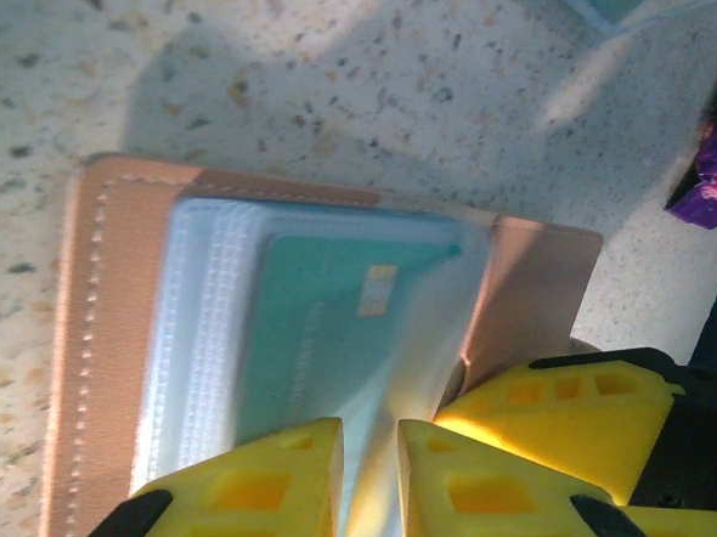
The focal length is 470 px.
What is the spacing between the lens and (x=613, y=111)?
0.178 meters

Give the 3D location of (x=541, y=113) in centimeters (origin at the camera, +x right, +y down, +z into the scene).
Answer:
(5.6, -4.7, 14.3)

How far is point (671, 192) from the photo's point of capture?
0.266 metres

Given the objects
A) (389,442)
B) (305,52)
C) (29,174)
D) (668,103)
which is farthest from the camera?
(668,103)

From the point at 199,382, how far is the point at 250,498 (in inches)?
0.78

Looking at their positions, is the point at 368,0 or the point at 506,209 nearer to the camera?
the point at 368,0

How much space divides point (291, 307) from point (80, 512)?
5.1cm

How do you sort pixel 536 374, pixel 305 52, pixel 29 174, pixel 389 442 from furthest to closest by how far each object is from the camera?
pixel 536 374 → pixel 389 442 → pixel 305 52 → pixel 29 174

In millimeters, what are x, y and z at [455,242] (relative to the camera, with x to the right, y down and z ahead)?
(22, -6, 109)

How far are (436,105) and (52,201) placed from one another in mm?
81

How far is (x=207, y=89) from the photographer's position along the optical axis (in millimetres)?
74

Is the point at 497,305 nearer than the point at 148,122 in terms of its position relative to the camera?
No

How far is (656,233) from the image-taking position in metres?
0.274

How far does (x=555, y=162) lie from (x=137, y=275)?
13.9 cm

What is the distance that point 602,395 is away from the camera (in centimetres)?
12.9

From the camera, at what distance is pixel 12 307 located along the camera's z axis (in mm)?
66

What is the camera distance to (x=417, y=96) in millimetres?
105

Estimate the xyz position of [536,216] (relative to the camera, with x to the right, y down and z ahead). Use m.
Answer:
(0.062, -0.018, 0.163)

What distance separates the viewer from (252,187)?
7.8cm

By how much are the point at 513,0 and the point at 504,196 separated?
53 millimetres

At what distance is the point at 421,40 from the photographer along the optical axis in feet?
0.331

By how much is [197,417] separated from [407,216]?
5.4cm
